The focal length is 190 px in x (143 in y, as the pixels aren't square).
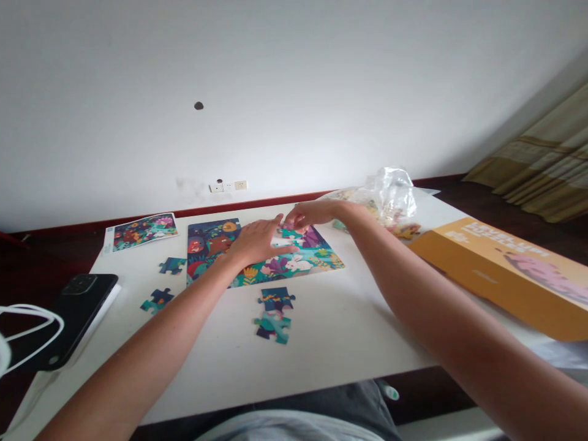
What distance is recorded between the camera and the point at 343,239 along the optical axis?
18.50 inches

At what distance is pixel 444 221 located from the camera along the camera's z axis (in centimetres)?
55.7

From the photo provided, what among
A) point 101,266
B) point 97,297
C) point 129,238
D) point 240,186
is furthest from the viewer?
point 240,186

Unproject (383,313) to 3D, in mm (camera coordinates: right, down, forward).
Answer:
(137, 196, 352)

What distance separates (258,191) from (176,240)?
1051 millimetres

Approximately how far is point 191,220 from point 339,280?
395 millimetres

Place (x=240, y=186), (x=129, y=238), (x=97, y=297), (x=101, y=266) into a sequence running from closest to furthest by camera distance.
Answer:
(x=97, y=297)
(x=101, y=266)
(x=129, y=238)
(x=240, y=186)

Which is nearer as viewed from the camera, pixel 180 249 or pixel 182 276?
pixel 182 276

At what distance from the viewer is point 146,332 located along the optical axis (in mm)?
206

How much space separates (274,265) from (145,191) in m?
2.002

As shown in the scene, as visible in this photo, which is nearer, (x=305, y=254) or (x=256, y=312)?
(x=256, y=312)

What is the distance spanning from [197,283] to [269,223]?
21.5 centimetres

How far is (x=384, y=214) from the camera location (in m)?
0.452

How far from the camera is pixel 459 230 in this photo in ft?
1.476

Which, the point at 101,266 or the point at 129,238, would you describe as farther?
the point at 129,238

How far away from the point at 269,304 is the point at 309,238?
0.673ft

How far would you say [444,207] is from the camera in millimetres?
587

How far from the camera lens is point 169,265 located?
0.350 m

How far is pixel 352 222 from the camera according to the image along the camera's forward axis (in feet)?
1.105

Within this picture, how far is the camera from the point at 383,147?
4.863 ft

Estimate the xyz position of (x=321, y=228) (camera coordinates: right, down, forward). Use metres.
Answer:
(0.061, 0.024, 0.492)

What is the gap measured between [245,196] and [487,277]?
1239 millimetres

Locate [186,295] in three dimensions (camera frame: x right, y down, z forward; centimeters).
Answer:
(-16.5, 15.4, 26.3)
